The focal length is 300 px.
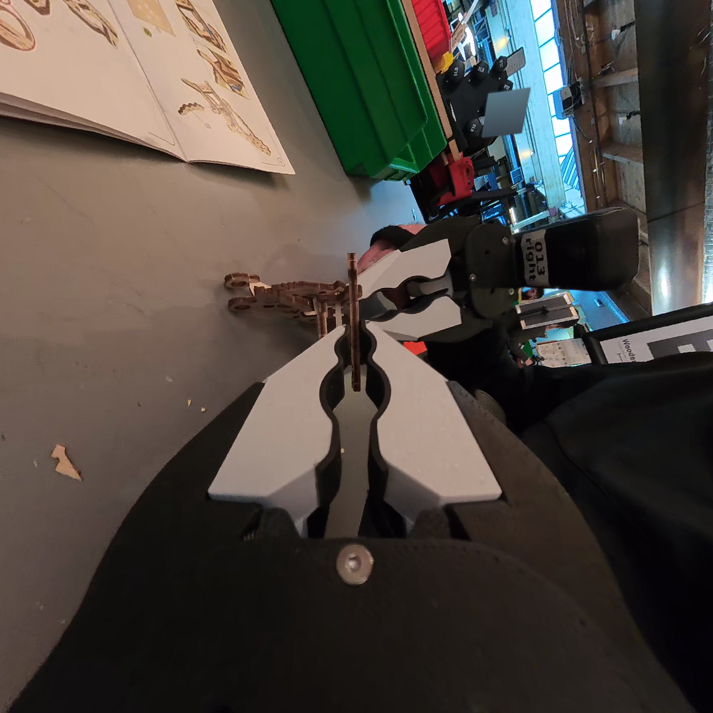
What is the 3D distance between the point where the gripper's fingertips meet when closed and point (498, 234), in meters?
0.158

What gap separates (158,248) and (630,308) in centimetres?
664.0

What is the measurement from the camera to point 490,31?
4.629 metres

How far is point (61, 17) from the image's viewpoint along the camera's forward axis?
11.6 centimetres

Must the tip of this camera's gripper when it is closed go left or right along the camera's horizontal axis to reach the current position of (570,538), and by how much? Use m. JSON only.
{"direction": "right", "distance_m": 0.040}

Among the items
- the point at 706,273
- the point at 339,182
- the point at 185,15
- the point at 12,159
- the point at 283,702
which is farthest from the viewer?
the point at 706,273

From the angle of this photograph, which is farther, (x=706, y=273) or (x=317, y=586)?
(x=706, y=273)

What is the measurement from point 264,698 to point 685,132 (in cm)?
483.0

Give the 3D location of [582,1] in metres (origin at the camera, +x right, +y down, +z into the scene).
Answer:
(3.262, -5.119, 4.311)

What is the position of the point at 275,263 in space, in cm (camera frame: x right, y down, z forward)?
(-5.4, -6.2, 20.1)

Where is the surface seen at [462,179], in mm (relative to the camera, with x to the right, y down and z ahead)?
(781, -1306, 2212)

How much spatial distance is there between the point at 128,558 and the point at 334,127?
15.89 inches

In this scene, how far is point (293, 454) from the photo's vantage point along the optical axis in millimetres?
72

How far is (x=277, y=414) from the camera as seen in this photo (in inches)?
3.28

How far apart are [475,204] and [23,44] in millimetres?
2799

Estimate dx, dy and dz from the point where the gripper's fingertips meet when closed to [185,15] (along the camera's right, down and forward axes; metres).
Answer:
(-0.103, -0.190, 0.029)

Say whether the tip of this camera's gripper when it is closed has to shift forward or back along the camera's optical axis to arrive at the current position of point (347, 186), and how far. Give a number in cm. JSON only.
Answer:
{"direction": "forward", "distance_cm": 19.4}

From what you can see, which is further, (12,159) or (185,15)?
(185,15)

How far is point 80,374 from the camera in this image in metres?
0.100

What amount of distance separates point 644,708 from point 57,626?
0.424 ft

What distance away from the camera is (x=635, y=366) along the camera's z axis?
327 millimetres

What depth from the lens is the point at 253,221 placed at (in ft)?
0.636

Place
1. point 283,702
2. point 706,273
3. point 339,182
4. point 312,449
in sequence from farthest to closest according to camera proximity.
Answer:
1. point 706,273
2. point 339,182
3. point 312,449
4. point 283,702

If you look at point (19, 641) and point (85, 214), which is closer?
point (19, 641)

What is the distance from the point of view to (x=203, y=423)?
0.131 m

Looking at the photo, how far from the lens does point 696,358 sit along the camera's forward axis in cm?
29.1

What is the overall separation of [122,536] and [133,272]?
0.106m
